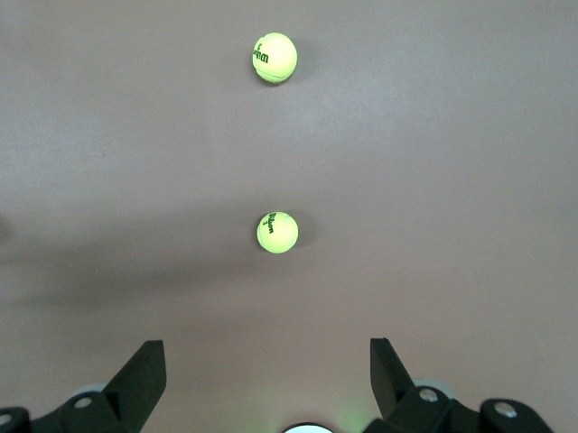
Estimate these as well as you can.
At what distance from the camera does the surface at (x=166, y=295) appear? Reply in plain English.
About 64.8 centimeters from the camera.
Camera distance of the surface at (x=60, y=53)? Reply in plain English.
It's 56.3 centimeters away.
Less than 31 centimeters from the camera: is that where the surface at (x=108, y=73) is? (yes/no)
No.
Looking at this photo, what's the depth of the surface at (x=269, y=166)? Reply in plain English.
I'd estimate 59.9 centimeters.
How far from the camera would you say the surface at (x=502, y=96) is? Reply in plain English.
Roughly 57.3 centimeters.
